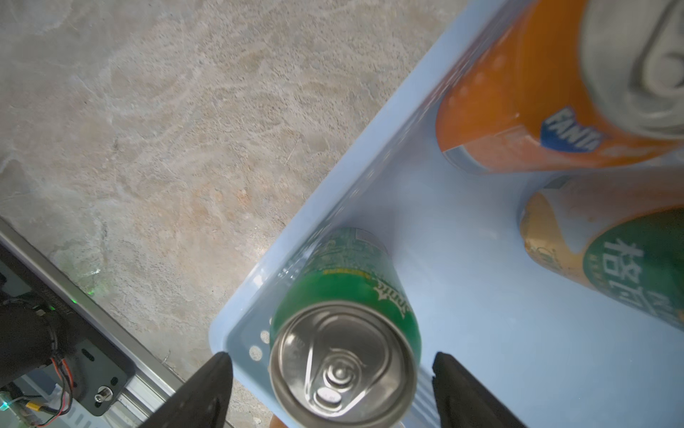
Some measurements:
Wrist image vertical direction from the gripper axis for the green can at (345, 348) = up
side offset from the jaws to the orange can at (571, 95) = 7 cm to the right
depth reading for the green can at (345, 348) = 9 cm
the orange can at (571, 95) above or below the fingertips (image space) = above
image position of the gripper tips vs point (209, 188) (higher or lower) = lower
